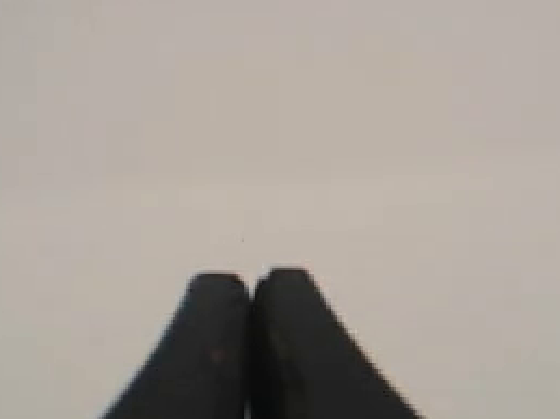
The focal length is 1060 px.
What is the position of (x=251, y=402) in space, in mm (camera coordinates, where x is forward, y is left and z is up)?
(102, 3, -18)

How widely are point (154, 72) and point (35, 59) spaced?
7.1 centimetres

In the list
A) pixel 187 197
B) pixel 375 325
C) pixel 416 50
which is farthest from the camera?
pixel 416 50

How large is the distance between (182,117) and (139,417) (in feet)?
1.480

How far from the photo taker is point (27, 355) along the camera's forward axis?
0.399 metres

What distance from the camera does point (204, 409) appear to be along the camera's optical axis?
0.285ft

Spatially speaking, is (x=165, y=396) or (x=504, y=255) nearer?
(x=165, y=396)

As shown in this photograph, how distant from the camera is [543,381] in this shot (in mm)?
382

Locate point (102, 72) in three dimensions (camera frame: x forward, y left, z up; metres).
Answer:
(0.571, 0.096, 0.074)

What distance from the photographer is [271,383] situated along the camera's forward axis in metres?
0.097

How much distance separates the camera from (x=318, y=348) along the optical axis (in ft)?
0.322

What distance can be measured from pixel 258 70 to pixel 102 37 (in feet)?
0.332

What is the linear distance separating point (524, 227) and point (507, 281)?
36 millimetres

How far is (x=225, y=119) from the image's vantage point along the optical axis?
0.527 m

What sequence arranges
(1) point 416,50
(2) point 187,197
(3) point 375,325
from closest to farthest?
1. (3) point 375,325
2. (2) point 187,197
3. (1) point 416,50

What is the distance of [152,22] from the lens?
2.023ft

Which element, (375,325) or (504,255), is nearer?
(375,325)

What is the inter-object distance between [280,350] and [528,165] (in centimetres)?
40.5

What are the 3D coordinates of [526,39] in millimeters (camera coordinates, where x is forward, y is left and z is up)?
(582, -135, 93)

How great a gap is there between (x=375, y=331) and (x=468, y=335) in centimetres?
3.4

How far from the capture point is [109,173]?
0.492 m

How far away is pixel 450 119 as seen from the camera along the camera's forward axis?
52.0cm

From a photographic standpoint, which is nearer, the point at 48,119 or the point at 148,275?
the point at 148,275
